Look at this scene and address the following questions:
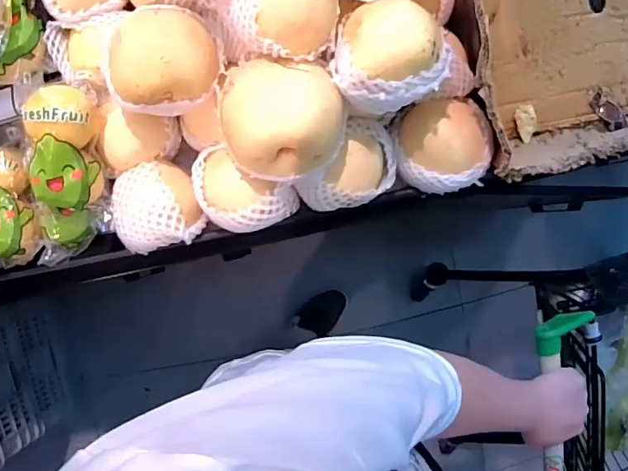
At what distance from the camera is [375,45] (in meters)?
0.376

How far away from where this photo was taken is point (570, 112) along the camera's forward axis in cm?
55.3

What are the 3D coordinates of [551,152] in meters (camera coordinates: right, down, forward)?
(0.261, -0.086, 0.506)

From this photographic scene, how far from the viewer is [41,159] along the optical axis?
1.335ft

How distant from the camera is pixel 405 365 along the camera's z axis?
0.335m

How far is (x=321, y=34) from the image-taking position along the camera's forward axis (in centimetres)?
38.4

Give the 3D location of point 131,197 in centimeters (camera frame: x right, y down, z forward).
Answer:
(-17.2, -3.5, 45.6)

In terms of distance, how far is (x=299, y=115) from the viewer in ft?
1.235

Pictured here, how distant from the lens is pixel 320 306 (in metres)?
1.483

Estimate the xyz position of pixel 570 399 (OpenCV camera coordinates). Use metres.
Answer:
(0.303, 0.196, 0.520)

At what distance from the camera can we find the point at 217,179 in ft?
1.508

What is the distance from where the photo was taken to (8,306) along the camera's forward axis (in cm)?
128.4
